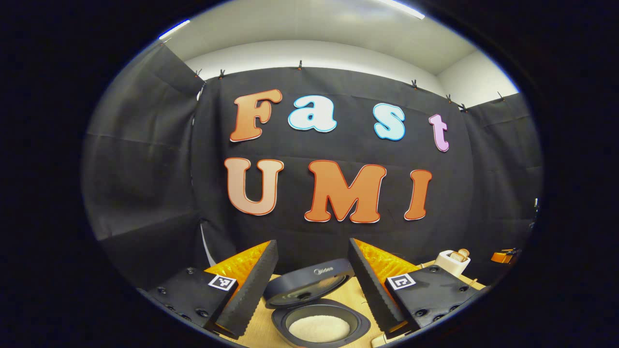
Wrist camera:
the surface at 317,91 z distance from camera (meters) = 0.70
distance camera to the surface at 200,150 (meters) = 0.70
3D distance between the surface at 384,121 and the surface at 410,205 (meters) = 0.51
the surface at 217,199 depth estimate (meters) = 0.73
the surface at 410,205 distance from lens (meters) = 0.67
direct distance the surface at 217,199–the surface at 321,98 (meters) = 0.82
